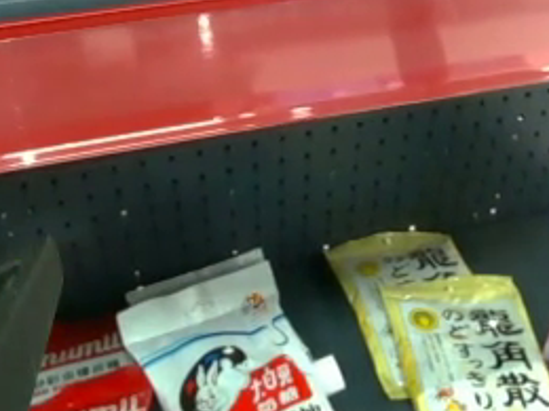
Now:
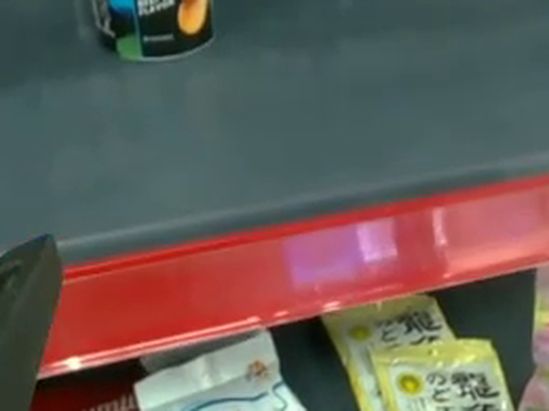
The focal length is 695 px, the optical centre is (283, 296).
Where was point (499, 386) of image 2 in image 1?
[522, 324]
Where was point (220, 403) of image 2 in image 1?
[213, 337]
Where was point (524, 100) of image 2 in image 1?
out of view
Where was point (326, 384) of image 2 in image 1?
[331, 319]
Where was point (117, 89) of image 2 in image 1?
out of view
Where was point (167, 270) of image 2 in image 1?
[130, 37]
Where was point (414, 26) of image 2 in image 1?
out of view
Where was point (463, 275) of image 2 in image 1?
[514, 76]
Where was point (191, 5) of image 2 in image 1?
out of view
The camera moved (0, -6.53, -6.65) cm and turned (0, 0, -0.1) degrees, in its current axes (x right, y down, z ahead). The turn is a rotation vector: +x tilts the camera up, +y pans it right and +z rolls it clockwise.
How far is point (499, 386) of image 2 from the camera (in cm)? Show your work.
In image 1: (522, 324)
Lens distortion: small
Without the rotation = (522, 324) rotated by (0, 0, 0.1) degrees = (522, 324)
Shift in y = 324 - 386 = -62 px
Pixels from centre = 324 - 296 = 28 px
Depth = (focal length * move down - pixels from centre * move ahead) / shift = (695 * (-6.53) - 28 * (-6.65)) / (-62) = (-4538.35 - (-186.2)) / (-62) = -4352.15 / (-62) = 70.2 cm
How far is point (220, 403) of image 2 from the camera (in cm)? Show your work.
In image 1: (213, 337)
Lens distortion: small
Without the rotation = (213, 337) rotated by (0, 0, 0.1) degrees = (213, 337)
Shift in y = 337 - 403 = -66 px
Pixels from centre = 337 - 296 = 41 px
Depth = (focal length * move down - pixels from centre * move ahead) / shift = (695 * (-6.53) - 41 * (-6.65)) / (-66) = (-4538.35 - (-272.65)) / (-66) = -4265.7 / (-66) = 64.6 cm
